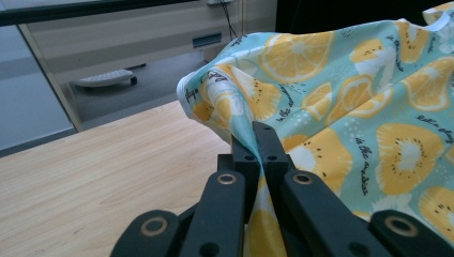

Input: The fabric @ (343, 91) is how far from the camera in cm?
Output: 17.8
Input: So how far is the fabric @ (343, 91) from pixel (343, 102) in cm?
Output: 0.8
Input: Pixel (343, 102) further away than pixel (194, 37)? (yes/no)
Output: No.
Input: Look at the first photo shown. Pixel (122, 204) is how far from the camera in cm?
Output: 30.1
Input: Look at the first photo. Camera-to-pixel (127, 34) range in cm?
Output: 122.3
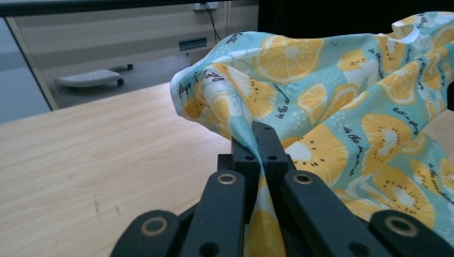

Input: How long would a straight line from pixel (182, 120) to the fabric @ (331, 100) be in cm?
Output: 31.1
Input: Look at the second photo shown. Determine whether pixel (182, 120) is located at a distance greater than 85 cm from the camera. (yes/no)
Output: No.
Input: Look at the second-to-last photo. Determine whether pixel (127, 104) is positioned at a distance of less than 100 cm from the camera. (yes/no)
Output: No.
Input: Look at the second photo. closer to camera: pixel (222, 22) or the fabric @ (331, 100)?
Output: fabric @ (331, 100)
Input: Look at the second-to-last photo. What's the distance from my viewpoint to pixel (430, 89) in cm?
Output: 19.5
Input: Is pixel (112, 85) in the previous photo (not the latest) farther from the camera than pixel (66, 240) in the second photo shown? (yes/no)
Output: Yes.
